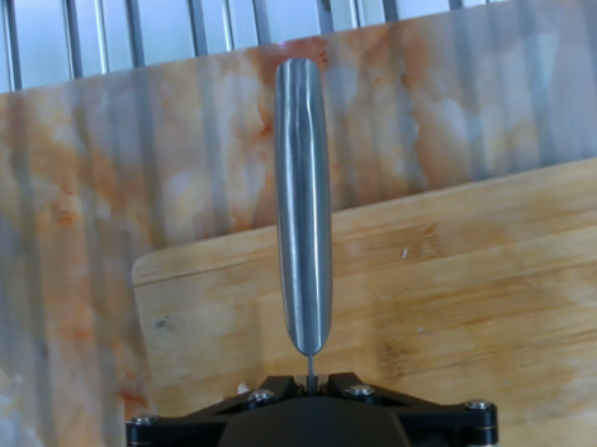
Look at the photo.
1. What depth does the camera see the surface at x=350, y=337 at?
32.8 centimeters.
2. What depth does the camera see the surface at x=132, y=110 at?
36.4 centimeters.
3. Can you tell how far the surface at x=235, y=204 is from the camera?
35.5 centimeters.
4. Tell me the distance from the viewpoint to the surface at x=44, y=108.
36.8 centimeters.
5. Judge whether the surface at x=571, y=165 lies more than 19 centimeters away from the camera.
Yes.
